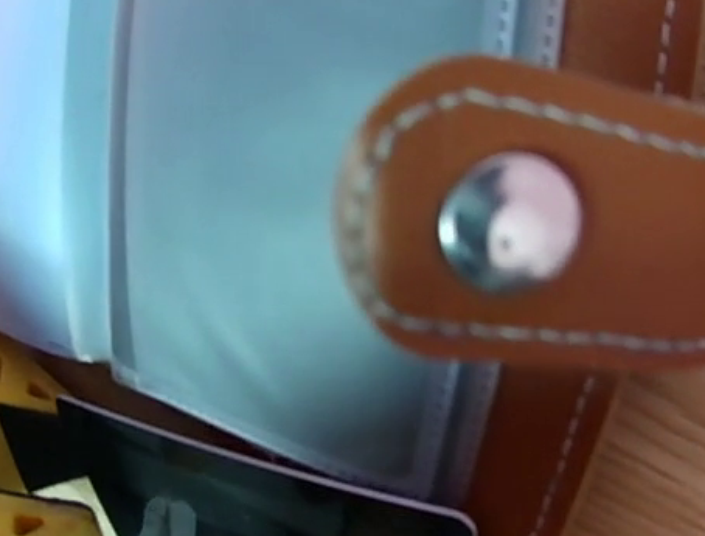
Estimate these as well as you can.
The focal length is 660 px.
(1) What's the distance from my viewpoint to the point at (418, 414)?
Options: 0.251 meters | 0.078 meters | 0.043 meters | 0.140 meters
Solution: 0.078 meters
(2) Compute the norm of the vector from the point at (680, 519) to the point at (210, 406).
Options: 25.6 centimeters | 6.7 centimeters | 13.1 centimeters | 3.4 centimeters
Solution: 6.7 centimeters
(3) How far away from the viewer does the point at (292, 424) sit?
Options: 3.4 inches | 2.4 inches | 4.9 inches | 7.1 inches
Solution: 3.4 inches
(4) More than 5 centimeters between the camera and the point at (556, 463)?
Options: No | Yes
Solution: Yes
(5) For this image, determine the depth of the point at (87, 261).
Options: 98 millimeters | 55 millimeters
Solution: 98 millimeters
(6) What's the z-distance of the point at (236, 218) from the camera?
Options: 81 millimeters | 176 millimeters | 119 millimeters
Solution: 81 millimeters
